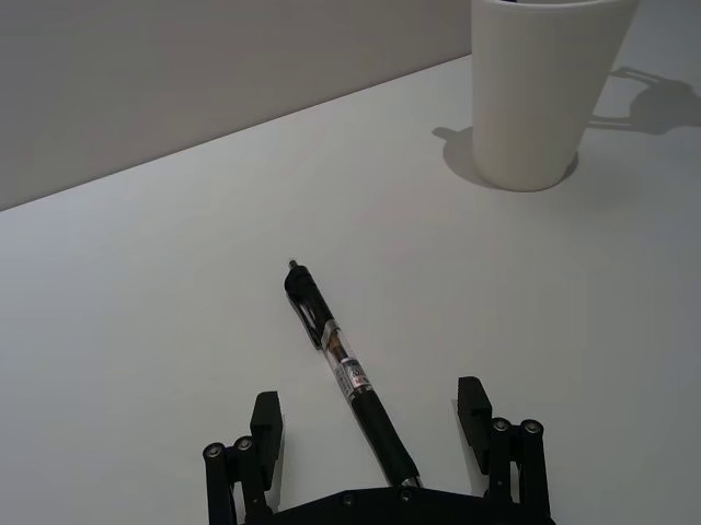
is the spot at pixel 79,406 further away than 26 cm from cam Nope
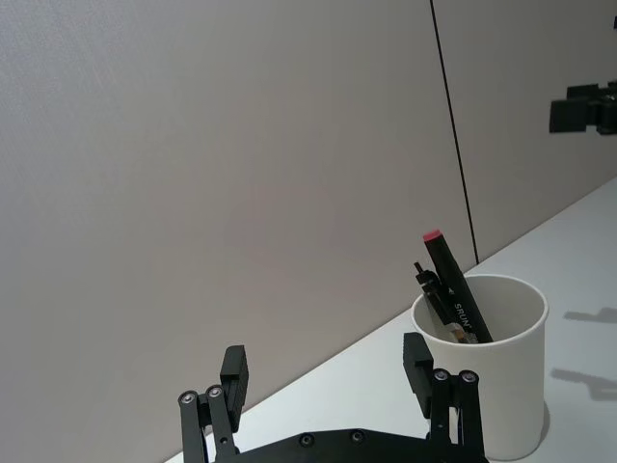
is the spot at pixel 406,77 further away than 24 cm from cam Yep
